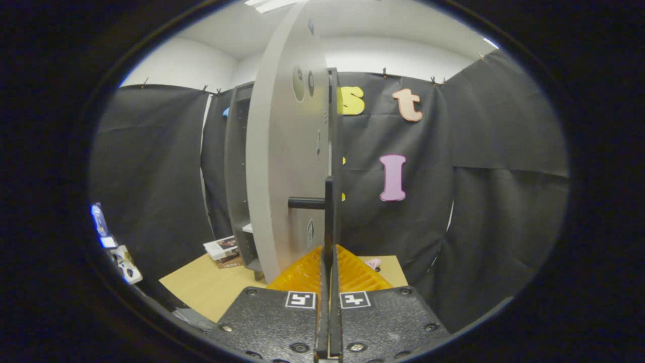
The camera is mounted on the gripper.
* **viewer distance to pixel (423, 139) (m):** 0.897
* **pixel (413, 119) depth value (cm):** 88.7
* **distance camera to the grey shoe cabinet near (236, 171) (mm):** 556
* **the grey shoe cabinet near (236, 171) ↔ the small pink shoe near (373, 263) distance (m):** 0.831
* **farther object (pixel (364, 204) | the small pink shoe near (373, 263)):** pixel (364, 204)
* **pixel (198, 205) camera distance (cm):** 99.9
